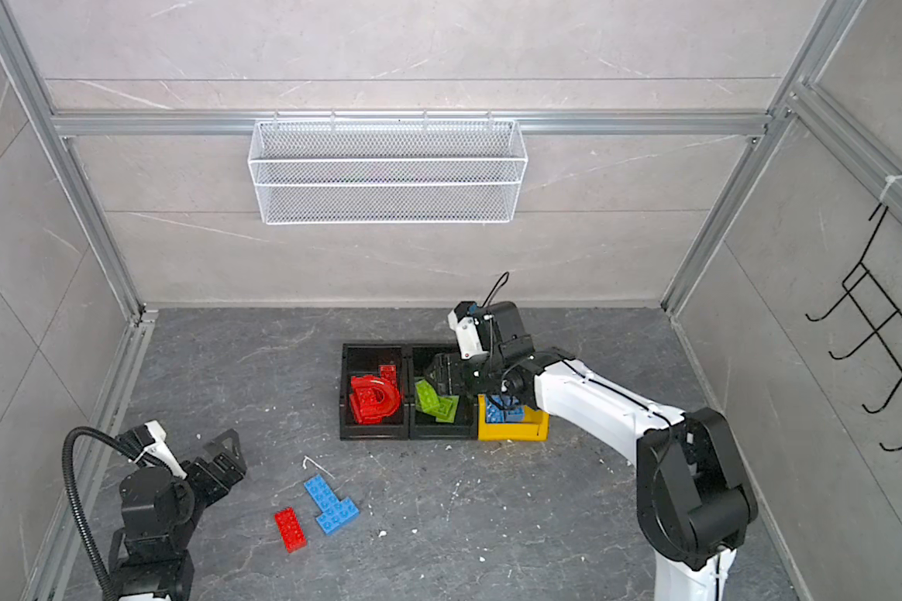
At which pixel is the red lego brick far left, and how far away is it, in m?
(291, 531), 0.894 m
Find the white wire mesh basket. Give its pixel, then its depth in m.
(452, 176), 0.903 m
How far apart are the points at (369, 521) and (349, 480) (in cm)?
8.3
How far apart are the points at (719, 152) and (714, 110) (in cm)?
8.5
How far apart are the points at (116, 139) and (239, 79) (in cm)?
25.5
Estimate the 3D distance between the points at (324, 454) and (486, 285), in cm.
51.9
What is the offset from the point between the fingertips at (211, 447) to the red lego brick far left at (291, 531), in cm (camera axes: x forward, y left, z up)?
4.7, -11.4, -14.2
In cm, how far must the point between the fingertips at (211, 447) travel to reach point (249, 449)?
16.8
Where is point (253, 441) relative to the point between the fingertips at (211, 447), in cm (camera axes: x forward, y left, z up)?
17.3, -2.6, -1.9
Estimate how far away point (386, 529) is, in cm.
91.3
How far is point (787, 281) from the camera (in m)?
0.94
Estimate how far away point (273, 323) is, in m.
1.21
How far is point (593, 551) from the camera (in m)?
0.89
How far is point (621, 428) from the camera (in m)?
0.58
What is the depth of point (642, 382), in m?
1.11
